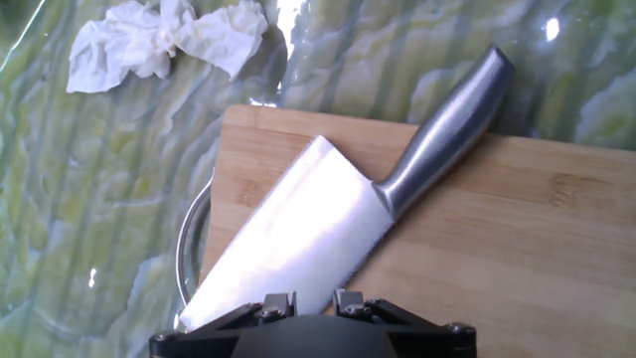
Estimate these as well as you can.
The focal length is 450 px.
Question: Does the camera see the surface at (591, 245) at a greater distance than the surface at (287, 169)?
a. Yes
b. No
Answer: b

